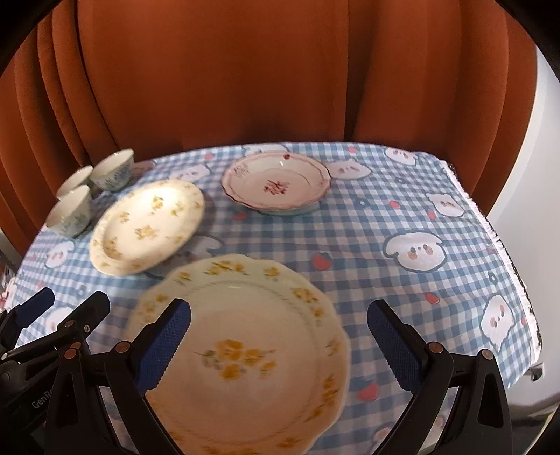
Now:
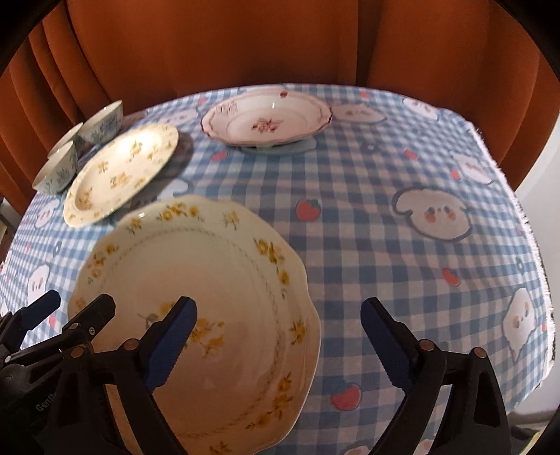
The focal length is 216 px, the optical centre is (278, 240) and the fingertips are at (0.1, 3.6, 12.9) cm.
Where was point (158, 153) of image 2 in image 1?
[186, 211]
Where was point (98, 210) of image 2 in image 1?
[138, 262]
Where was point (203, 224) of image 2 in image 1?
[248, 277]
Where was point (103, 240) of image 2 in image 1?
[152, 290]
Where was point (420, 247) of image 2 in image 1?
[407, 280]
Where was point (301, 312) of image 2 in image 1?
[334, 334]
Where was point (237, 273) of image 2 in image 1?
[279, 313]
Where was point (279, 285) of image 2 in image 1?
[314, 318]
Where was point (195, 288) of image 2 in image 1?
[245, 327]
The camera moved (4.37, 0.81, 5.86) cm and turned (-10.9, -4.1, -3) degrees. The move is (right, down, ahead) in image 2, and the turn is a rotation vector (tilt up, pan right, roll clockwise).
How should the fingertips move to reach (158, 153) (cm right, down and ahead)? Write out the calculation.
In image 1: (186, 211)
Lens distortion: too large to triangulate
Estimated depth ≈ 21.7 cm
Right of the camera ≈ -14.5 cm
Down from the camera ≈ -10.5 cm
From the fingertips = (right, down, depth) − fingertips = (-14.5, -10.5, 21.7) − (0.1, 3.6, 12.9) = (-14.6, -14.1, 8.8) cm
Between the fingers? no
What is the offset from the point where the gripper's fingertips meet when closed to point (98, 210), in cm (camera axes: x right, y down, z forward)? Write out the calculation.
In image 1: (138, 262)
Lens distortion: too large to triangulate
Estimated depth ≈ 17.4 cm
Right of the camera ≈ -19.8 cm
Down from the camera ≈ -3.3 cm
From the fingertips = (right, down, depth) − fingertips = (-19.8, -3.3, 17.4) − (0.1, 3.6, 12.9) = (-19.9, -6.9, 4.5) cm
Between the fingers? no
